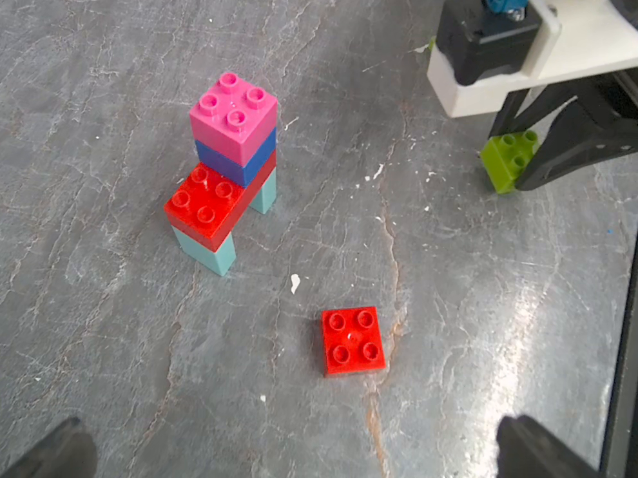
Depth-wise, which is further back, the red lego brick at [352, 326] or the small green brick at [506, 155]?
The small green brick.

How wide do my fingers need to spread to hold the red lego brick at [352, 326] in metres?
0.031 meters.

